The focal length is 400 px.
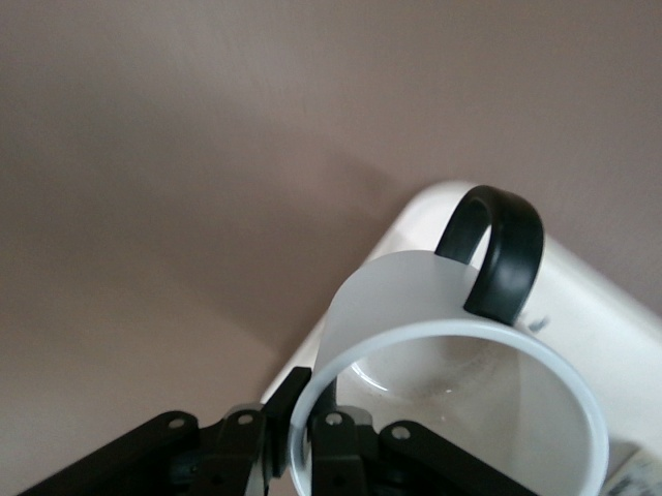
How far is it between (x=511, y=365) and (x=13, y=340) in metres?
0.347

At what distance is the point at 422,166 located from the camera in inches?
9.83

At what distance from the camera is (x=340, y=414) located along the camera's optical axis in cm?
12.1

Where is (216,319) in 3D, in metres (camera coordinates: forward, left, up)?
(0.282, 0.083, -0.048)

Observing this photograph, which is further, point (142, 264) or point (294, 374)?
point (142, 264)

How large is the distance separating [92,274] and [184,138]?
120mm

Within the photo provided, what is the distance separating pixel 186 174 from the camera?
0.878 ft

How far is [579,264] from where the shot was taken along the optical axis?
24.6 cm

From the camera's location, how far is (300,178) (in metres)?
0.260

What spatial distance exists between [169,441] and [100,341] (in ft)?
0.760

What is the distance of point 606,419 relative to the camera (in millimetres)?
258

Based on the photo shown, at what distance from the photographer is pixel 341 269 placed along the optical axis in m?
0.266

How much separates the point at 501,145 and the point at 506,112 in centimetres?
1.9

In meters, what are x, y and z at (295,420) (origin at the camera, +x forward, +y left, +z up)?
(0.124, 0.012, -0.052)

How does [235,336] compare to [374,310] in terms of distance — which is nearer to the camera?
[374,310]

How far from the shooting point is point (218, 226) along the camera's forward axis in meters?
0.271

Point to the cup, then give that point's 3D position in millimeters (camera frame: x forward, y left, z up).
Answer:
(414,300), at (125, -25, -15)
